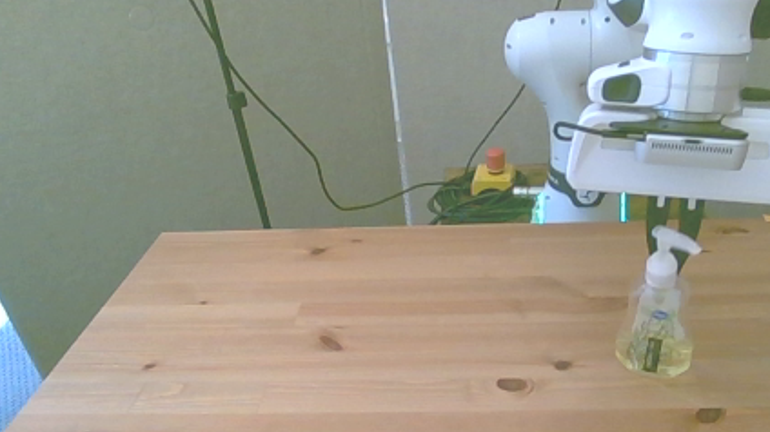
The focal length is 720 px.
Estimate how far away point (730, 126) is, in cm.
59.7
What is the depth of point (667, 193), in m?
0.630
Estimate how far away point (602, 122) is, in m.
0.613
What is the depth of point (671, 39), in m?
0.564
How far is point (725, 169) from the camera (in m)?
0.612
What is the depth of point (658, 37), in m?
0.572
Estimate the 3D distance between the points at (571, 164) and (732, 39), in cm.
16.2
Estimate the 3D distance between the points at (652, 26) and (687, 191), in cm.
14.2
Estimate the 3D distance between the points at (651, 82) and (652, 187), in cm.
9.5
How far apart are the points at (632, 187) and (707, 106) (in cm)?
9.5
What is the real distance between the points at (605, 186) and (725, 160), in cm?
10.2
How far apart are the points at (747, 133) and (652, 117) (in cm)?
7.8
